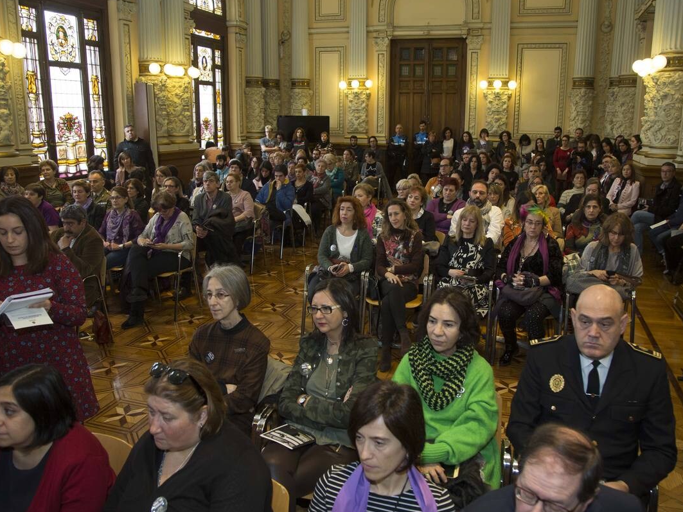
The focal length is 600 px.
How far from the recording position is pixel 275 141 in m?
14.8

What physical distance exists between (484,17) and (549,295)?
12.3m

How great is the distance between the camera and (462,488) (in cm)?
252

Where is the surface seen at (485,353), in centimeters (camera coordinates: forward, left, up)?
(519, -124, -84)

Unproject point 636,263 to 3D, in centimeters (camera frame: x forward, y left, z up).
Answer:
(488, -240, -6)

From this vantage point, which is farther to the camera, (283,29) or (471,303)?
(283,29)

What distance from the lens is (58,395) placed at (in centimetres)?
220

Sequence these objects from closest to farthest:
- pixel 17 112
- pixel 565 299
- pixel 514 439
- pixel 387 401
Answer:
pixel 387 401 < pixel 514 439 < pixel 565 299 < pixel 17 112

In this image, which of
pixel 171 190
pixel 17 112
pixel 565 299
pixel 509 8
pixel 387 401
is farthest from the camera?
pixel 509 8

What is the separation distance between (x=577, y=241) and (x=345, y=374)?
3.76m

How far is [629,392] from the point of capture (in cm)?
243

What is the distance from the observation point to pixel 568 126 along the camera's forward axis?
49.6ft

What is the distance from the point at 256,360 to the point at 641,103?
1200 centimetres

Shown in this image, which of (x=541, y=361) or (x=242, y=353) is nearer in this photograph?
(x=541, y=361)

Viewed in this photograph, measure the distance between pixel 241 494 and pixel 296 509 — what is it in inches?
52.0

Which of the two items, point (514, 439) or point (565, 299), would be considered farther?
point (565, 299)

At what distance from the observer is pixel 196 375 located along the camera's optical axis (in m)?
2.09

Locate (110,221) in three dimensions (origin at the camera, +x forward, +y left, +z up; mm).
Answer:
(6552, 2487, 375)

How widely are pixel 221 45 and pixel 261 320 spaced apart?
10.6m

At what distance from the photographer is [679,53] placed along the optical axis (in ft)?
29.6

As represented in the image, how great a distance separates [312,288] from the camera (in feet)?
16.3

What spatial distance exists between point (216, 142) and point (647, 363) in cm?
1352

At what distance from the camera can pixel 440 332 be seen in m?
2.77
